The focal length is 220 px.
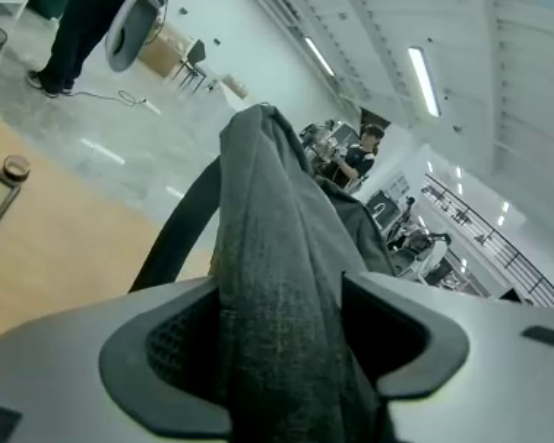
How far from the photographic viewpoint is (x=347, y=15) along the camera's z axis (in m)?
2.347

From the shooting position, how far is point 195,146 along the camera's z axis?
202.4cm

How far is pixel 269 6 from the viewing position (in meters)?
3.306

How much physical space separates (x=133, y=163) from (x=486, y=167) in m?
4.257

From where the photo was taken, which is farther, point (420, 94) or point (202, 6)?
point (202, 6)

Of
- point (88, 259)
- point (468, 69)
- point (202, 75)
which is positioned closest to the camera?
point (88, 259)

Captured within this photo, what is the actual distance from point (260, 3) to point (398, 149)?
426.0 centimetres

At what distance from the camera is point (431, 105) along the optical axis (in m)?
2.249

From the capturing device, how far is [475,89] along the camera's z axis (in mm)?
1634

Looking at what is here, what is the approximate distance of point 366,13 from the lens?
77.93 inches

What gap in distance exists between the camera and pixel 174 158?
160.6 cm

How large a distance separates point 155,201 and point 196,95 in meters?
2.965

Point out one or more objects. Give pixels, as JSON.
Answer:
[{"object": "dark grey fabric backpack", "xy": [260, 228]}]

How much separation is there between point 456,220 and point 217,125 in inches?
251.56

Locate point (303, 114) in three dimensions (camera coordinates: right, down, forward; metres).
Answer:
(0.659, -2.668, 5.073)

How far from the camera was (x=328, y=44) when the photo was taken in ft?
11.437

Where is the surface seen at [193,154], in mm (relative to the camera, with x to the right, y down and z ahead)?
(-775, -597, 1902)

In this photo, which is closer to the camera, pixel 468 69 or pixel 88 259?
pixel 88 259
